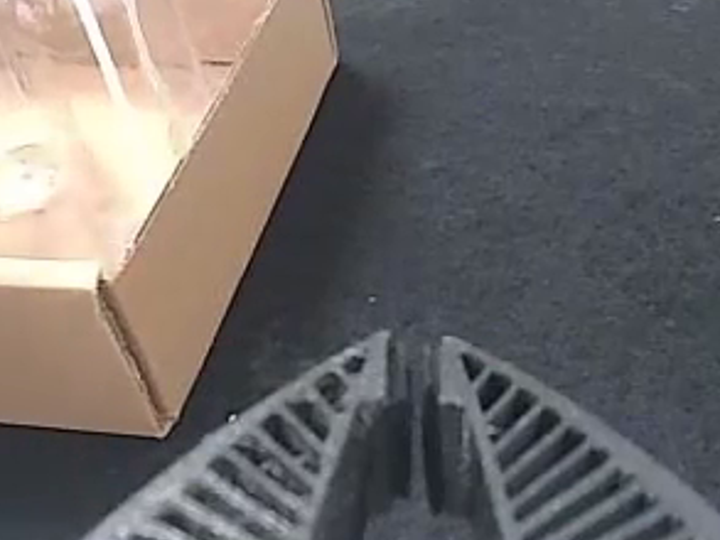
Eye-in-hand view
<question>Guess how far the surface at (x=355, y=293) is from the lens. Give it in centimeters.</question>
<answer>28.2 cm.</answer>
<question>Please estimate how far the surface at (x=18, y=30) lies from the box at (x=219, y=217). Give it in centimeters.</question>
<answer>6.3 cm.</answer>
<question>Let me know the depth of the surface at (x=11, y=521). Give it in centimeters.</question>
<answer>25.8 cm.</answer>
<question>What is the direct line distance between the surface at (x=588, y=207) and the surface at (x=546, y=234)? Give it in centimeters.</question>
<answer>1.4 cm.</answer>
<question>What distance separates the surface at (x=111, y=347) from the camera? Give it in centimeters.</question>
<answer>24.5 cm.</answer>
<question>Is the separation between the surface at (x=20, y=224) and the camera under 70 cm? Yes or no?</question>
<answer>Yes.</answer>
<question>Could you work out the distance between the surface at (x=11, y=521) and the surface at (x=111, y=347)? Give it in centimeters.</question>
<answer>4.6 cm.</answer>
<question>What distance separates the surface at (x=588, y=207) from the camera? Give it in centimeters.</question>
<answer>28.4 cm.</answer>
